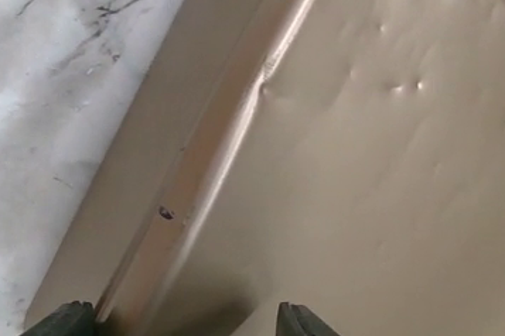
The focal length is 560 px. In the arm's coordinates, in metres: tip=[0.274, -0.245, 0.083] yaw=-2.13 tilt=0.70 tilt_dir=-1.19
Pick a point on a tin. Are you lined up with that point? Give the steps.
Tin: pixel (376, 171)
Going straight down, the gripper lands at: (186, 316)
Error right in the picture ≈ 0.060 m
Error up in the picture ≈ 0.035 m
Picture right, in the arm's axes = (cos(yaw), sin(yaw)) = (cos(-2.13), sin(-2.13)) = (-0.531, -0.848)
Picture up, in the arm's axes = (-sin(yaw), cos(yaw)) = (0.848, -0.531)
Move = error right × picture right + error up × picture up = 0.060 × (-0.531, -0.848) + 0.035 × (0.848, -0.531) = (-0.002, -0.069) m
New position = tip + move = (0.274, -0.245) + (-0.002, -0.069) = (0.272, -0.314) m
Distance to move = √((-0.002)² + (-0.069)²) = 0.069 m
Lined up (within 0.02 m)? 0.069 ≥ 0.02, so no
